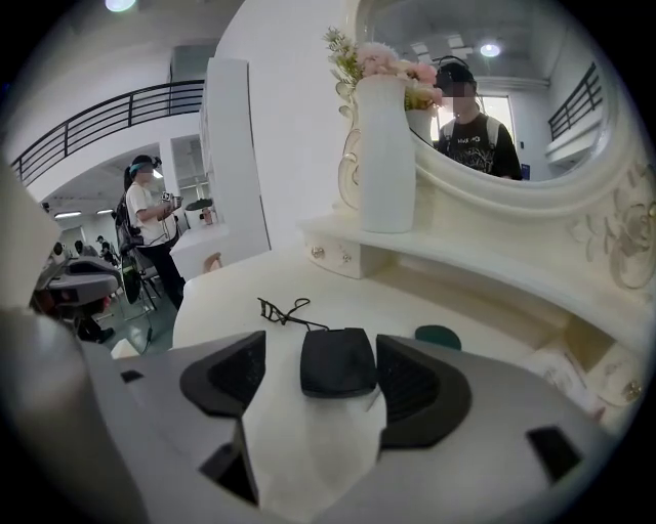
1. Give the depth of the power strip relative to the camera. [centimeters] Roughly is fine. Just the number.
Power strip not visible
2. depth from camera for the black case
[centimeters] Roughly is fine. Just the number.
12
